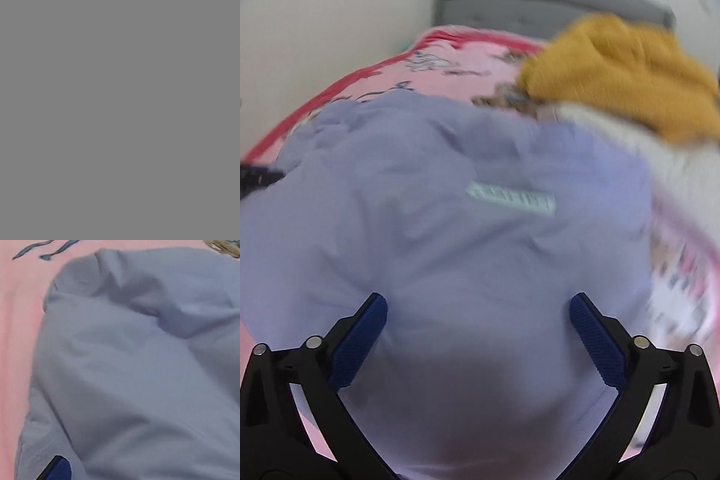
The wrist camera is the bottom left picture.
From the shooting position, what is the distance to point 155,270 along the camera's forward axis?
15.0cm

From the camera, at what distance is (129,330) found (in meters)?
0.138

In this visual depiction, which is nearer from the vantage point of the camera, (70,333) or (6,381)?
(70,333)

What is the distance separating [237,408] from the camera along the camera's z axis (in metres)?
0.111

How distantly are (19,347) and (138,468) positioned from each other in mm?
186

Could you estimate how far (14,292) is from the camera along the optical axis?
0.289m

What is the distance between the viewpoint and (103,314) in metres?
0.145

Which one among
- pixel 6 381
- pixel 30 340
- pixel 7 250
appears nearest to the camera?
pixel 6 381

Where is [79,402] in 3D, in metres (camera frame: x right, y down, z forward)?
(-0.021, 0.020, 0.115)

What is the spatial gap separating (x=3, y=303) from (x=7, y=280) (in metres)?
0.059

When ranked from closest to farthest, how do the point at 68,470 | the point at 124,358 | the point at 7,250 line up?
the point at 68,470 < the point at 124,358 < the point at 7,250

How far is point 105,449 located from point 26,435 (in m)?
0.050

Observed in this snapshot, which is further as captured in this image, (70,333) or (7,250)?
(7,250)

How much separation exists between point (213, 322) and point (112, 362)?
0.067 m

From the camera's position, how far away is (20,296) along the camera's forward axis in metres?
0.282

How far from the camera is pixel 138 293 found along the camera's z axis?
0.150 m

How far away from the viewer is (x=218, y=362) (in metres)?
0.123

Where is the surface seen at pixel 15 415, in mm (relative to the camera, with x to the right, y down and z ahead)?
(-92, 44, 184)

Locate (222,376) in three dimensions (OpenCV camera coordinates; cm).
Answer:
(5.6, 0.8, 12.0)

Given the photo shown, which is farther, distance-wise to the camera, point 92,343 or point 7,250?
point 7,250

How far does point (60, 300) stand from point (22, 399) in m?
0.092

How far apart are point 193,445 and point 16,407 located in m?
0.156

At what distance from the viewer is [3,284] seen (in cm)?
30.7
